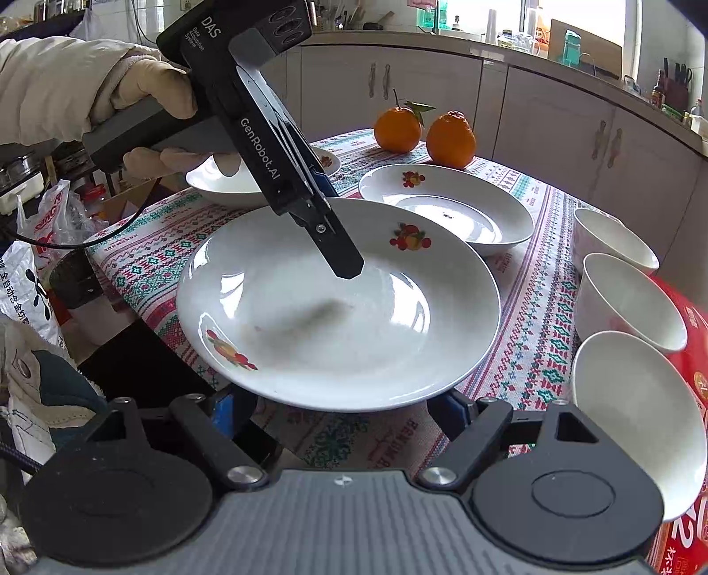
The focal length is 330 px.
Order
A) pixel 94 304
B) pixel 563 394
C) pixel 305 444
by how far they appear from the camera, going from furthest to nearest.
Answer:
pixel 94 304 > pixel 563 394 > pixel 305 444

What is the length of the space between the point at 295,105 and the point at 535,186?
1.176 metres

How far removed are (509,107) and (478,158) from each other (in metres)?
0.574

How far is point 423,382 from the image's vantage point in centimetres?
13.2

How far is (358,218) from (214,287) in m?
0.109

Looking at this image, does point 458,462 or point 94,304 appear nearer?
point 458,462

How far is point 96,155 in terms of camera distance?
174 mm

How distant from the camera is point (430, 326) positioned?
17.7cm

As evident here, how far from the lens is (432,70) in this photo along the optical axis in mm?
897

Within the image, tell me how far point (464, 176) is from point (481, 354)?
30.7 cm

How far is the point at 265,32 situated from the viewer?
0.144 m

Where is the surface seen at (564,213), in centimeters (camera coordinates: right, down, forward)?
(32.8, -13.5, 39.6)

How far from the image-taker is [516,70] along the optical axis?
0.747m

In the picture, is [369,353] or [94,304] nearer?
[369,353]

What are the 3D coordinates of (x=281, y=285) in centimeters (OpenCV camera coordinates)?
(-3.6, -1.1, 19.2)

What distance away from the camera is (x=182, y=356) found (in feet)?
0.610

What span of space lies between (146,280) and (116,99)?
148 mm

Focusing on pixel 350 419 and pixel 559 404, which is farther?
pixel 350 419

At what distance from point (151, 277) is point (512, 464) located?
272 millimetres

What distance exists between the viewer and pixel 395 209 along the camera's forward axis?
0.724 feet

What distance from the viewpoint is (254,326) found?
168mm

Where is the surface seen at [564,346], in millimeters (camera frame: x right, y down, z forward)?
(164, 31, 203)

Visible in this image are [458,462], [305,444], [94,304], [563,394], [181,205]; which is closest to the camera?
[458,462]
